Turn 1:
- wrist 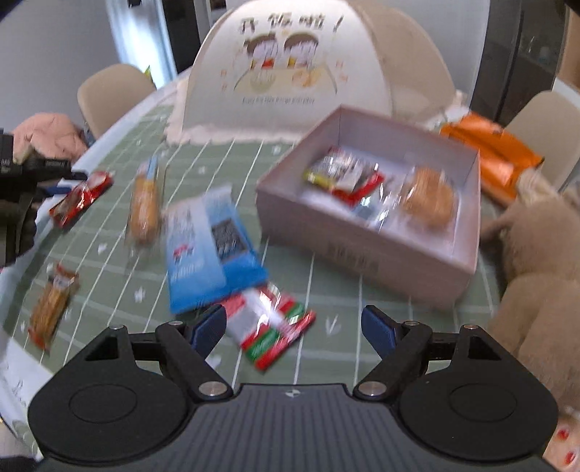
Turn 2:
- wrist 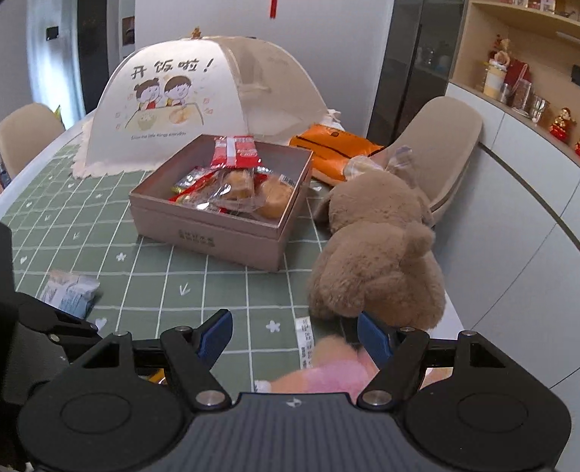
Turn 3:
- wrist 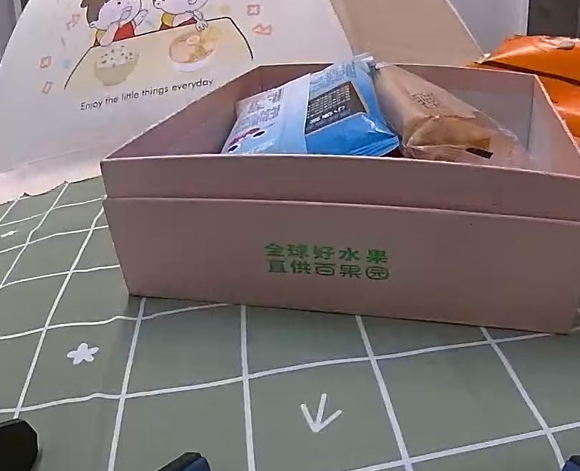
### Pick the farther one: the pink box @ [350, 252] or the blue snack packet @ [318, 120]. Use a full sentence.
For the pink box @ [350, 252] versus the blue snack packet @ [318, 120], the deeper object is the blue snack packet.

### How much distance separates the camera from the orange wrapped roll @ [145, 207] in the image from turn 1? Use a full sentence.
The distance between the lens and the orange wrapped roll @ [145, 207] in the image from turn 1 is 0.279 m.

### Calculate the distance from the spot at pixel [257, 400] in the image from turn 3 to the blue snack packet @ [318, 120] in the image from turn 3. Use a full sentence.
The spot at pixel [257, 400] in the image from turn 3 and the blue snack packet @ [318, 120] in the image from turn 3 sit about 0.124 m from each other.

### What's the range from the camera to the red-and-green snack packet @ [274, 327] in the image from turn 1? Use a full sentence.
Along the camera's viewing axis, the red-and-green snack packet @ [274, 327] in the image from turn 1 is 0.212 m out.

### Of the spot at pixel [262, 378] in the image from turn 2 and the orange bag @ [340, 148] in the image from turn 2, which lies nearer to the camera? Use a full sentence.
Of the two, the spot at pixel [262, 378] in the image from turn 2 and the orange bag @ [340, 148] in the image from turn 2, the one nearest the camera is the spot at pixel [262, 378] in the image from turn 2.

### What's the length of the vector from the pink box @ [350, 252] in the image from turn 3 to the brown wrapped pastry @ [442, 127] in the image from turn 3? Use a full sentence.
The Euclidean distance from the pink box @ [350, 252] in the image from turn 3 to the brown wrapped pastry @ [442, 127] in the image from turn 3 measures 0.062 m.

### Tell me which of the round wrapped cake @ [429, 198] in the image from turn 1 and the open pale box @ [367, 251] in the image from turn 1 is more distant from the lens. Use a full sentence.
Between the round wrapped cake @ [429, 198] in the image from turn 1 and the open pale box @ [367, 251] in the image from turn 1, the greater distance from the camera belongs to the round wrapped cake.

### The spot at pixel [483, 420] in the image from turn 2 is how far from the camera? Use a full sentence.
Measured from the camera, the spot at pixel [483, 420] in the image from turn 2 is 0.039 m away.

